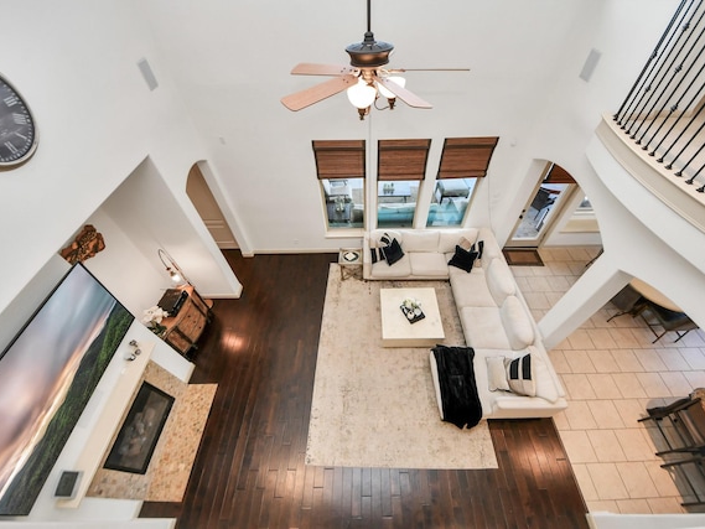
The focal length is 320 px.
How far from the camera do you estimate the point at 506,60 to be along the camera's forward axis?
4.26m

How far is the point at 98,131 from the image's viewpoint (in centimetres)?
327

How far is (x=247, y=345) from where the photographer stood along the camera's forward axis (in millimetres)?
5448

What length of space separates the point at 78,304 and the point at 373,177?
4.38 m

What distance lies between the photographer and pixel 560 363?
492cm

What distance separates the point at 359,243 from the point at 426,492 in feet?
14.8

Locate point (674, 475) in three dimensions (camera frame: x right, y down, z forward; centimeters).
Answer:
(405, 265, 381)

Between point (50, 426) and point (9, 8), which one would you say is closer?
point (9, 8)

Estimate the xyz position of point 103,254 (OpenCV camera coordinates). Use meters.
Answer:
(-3.36, -0.13, 4.51)

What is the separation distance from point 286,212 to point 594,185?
493 centimetres

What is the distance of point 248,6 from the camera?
3.93 meters

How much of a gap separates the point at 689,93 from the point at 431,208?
3925mm

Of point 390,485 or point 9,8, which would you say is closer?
point 9,8

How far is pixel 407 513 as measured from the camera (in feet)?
12.4

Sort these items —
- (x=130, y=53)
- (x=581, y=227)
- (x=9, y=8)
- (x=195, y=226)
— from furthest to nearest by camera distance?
1. (x=581, y=227)
2. (x=195, y=226)
3. (x=130, y=53)
4. (x=9, y=8)

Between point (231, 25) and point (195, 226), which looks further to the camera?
point (195, 226)

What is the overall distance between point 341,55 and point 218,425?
535 centimetres

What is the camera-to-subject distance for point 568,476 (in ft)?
12.8

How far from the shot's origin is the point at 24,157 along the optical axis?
8.47ft

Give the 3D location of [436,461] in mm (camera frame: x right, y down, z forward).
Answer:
(1108, 2571, 4116)

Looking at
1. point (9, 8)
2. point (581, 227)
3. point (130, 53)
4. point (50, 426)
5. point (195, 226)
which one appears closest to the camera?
point (9, 8)

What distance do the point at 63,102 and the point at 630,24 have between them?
220 inches

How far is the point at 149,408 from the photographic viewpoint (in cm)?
436
